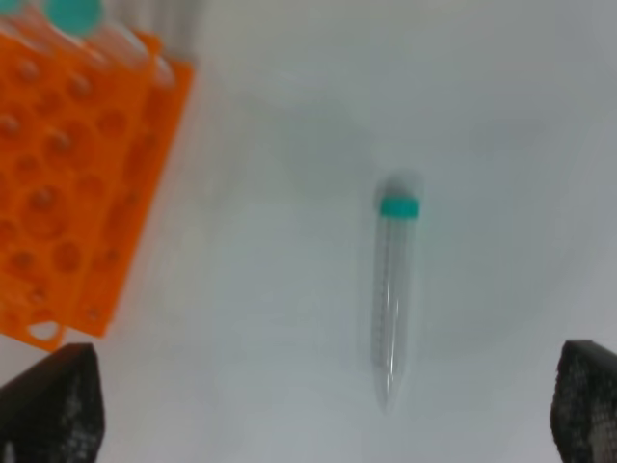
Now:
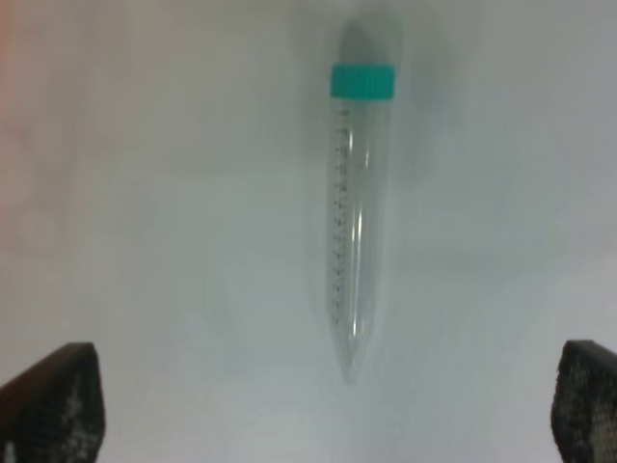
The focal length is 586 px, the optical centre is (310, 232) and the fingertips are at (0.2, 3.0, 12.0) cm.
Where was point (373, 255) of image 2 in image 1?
[405, 317]
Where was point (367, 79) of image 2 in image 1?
[403, 206]
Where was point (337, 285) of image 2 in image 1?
[379, 339]
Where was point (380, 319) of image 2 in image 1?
[409, 364]
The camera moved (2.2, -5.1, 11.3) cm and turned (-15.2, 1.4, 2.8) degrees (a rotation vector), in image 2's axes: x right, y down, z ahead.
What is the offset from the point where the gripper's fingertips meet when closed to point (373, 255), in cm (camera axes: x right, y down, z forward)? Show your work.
Match in image 1: (405, 317)
Lens distortion: small
With the camera's turn undone = (405, 317) rotated by (15.2, -1.4, -2.8) degrees = (390, 156)
Shift in y = 156 - 255 = -99 px
Pixels from centre = 156 - 232 = -76 px
Depth = (focal length · move down - pixels from centre · move ahead) / shift = (586 · (-5.1) - (-76) · 11.3) / (-99) = (-2988.6 - (-858.8)) / (-99) = -2129.8 / (-99) = 21.5 cm
Right of the camera = (x - centre x) · depth / focal length = (373 - 310) · 21.5 / 586 = 2.3 cm
Down from the camera = (y - centre y) · depth / focal length = (255 - 232) · 21.5 / 586 = 0.8 cm
Offset = (right, down, depth) - fingertips = (2.3, 0.8, 21.5) - (0.2, 3.0, 12.0) = (2.1, -2.2, 9.5) cm
Between the fingers? no
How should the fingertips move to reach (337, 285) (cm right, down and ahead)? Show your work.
Match in image 1: (379, 339)
Lens distortion: small
With the camera's turn undone = (379, 339) rotated by (15.2, -1.4, -2.8) degrees = (365, 179)
Shift in y = 179 - 285 = -106 px
Pixels from centre = 179 - 232 = -53 px
Depth = (focal length · move down - pixels from centre · move ahead) / shift = (586 · (-5.1) - (-53) · 11.3) / (-106) = (-2988.6 - (-598.9)) / (-106) = -2389.7 / (-106) = 22.5 cm
Right of the camera = (x - centre x) · depth / focal length = (337 - 310) · 22.5 / 586 = 1.0 cm
Down from the camera = (y - centre y) · depth / focal length = (285 - 232) · 22.5 / 586 = 2.0 cm
Offset = (right, down, depth) - fingertips = (1.0, 2.0, 22.5) - (0.2, 3.0, 12.0) = (0.8, -1.0, 10.5) cm
Between the fingers? no
